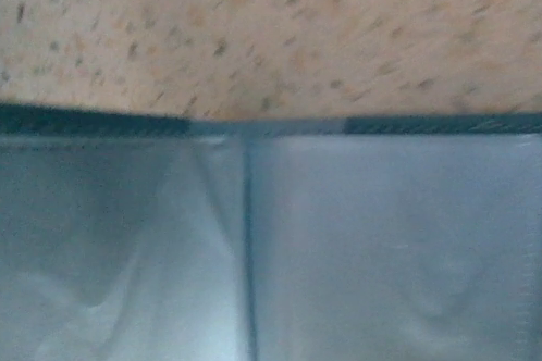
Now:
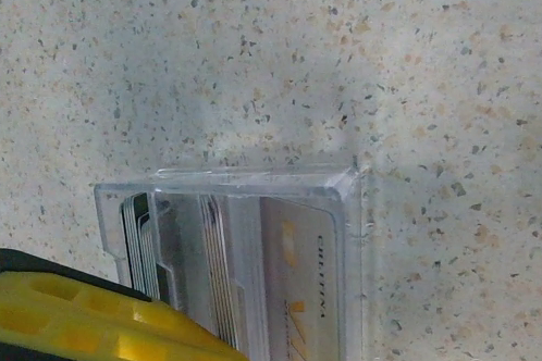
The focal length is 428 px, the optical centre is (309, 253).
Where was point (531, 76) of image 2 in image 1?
out of view
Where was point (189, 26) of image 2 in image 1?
out of view
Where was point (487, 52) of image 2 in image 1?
out of view
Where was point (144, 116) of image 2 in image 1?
out of view
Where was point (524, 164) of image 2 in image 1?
out of view
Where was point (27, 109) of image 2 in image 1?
out of view
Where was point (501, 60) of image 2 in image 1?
out of view
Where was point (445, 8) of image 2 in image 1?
out of view
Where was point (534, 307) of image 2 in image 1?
out of view
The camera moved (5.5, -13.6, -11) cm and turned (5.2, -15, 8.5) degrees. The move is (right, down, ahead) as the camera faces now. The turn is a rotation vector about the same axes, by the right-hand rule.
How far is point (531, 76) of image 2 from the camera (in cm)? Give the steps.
Match in image 1: out of view, so can't triangulate
Depth by eye ≈ 11.7 cm
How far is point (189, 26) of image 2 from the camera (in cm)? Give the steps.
Match in image 1: out of view, so can't triangulate
Depth by eye ≈ 16.5 cm
